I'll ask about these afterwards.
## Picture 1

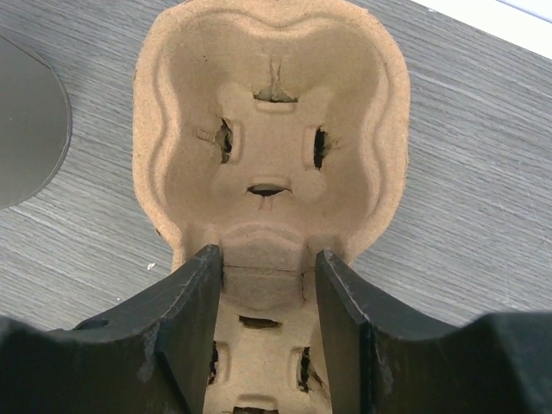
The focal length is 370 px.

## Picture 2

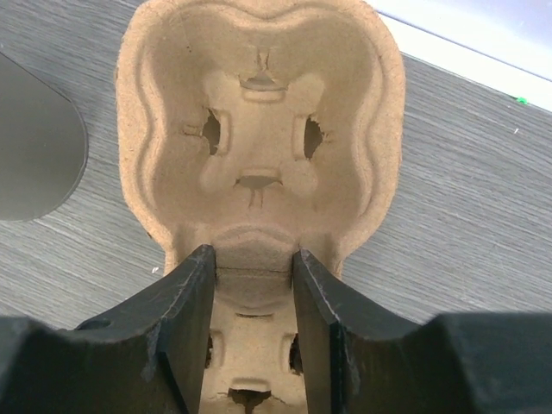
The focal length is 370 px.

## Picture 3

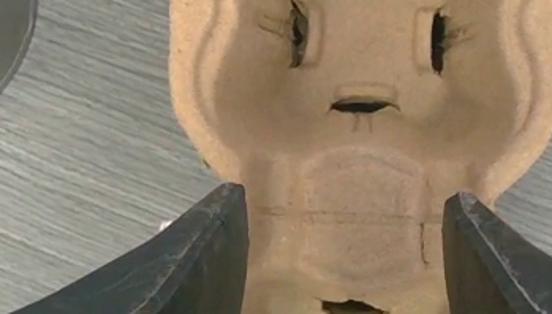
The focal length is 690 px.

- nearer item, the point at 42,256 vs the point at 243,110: The point at 243,110
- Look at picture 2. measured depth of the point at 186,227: 5.9 in
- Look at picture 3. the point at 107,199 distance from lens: 10.5 in
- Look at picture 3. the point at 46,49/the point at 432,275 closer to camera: The point at 432,275
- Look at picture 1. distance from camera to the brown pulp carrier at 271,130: 7.2 in
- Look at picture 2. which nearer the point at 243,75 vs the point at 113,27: The point at 243,75
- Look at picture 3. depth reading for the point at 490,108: 7.5 in
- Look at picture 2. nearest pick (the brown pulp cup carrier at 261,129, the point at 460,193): The brown pulp cup carrier at 261,129
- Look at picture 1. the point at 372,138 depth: 5.8 in
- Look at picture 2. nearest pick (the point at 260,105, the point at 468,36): The point at 260,105
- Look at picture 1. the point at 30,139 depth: 7.8 in
